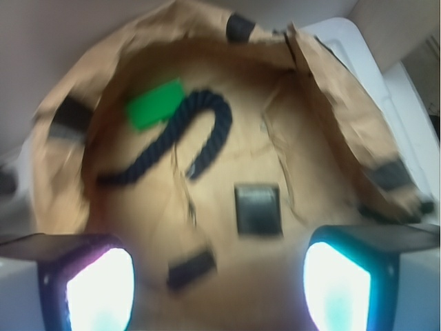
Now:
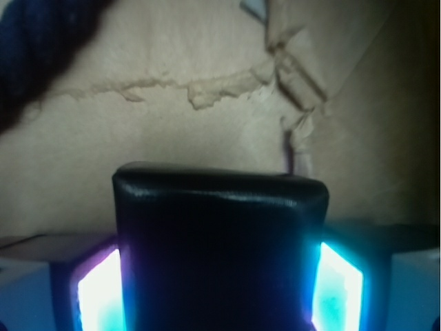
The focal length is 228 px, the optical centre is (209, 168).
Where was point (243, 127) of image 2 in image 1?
[267, 159]
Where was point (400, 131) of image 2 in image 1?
[318, 150]
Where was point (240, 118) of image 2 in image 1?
[265, 157]
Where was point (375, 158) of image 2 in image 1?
[310, 160]
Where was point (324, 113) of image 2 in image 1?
[289, 151]
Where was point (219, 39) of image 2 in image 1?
[256, 138]
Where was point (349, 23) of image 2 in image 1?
[292, 124]
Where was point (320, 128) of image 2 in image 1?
[289, 155]
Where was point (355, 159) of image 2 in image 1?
[303, 162]
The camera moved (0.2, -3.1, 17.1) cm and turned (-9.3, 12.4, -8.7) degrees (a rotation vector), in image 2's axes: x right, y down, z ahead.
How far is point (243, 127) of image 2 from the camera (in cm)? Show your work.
Match in image 1: (267, 159)
Lens distortion: small
Without the rotation = (267, 159) rotated by (9.3, -12.4, 8.7) degrees = (221, 127)
Shift in x = 221 − 243 = -22 px
Pixels from centre = 221 − 209 = 12 px
Depth = (focal length × move right − pixels from centre × move ahead) ÷ shift = (228 × 0.2 − 12 × 17.1) ÷ (-22) = (45.6 − 205.2) ÷ (-22) = -159.6 ÷ (-22) = 7.3 cm
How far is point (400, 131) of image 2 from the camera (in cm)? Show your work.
Match in image 1: (318, 150)
Lens distortion: too large to triangulate
Depth by eye ≈ 6.8 cm
